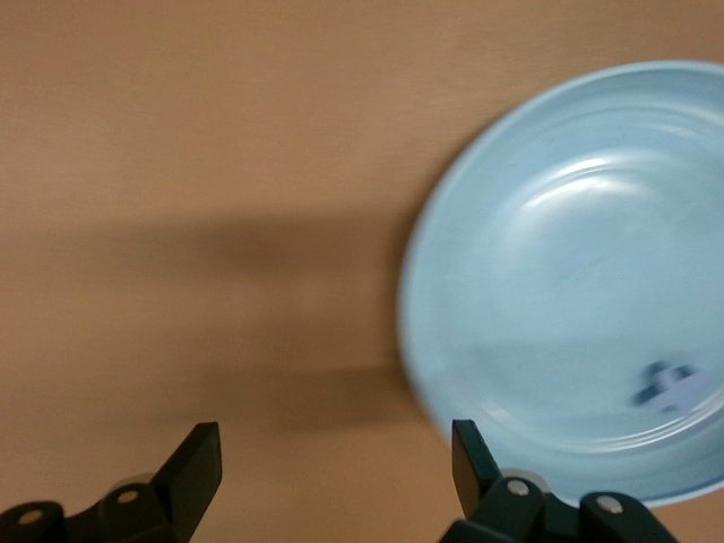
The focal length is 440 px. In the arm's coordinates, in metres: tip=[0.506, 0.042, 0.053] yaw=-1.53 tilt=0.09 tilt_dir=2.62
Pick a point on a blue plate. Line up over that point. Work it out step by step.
Blue plate: pixel (561, 293)
Where the gripper would land: (348, 368)
Offset right in the picture: about 0.103 m
Offset up in the picture: about 0.039 m
Picture right, in the arm's axes = (cos(yaw), sin(yaw)) = (cos(-1.53), sin(-1.53)) = (0.041, -0.999)
Picture up, in the arm's axes = (-sin(yaw), cos(yaw)) = (0.999, 0.041)
Move = offset right * picture right + offset up * picture up = 0.103 * (0.041, -0.999) + 0.039 * (0.999, 0.041) = (0.043, -0.101) m
Goal = tip + move = (0.506, 0.042) + (0.043, -0.101) = (0.549, -0.059) m
Distance to move = sqrt(0.043^2 + (-0.101)^2) = 0.110 m
Lined up before the move (within 0.02 m)? 0.110 >= 0.02, so no
